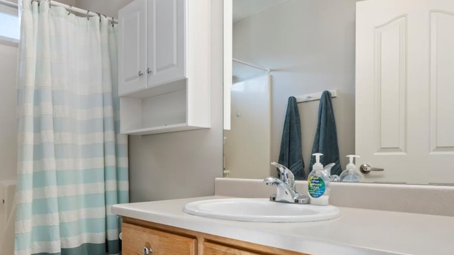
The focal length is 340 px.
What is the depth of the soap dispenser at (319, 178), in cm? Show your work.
Edges: (320, 152), (316, 205)
Physical span ≈ 18.4 cm
Span in the image = √((320 − 316)² + (205 − 152)²) = 53 px
Distance from the camera = focal length × physical span ÷ span in the image = 340 × 18.4 ÷ 53 = 118.0 cm
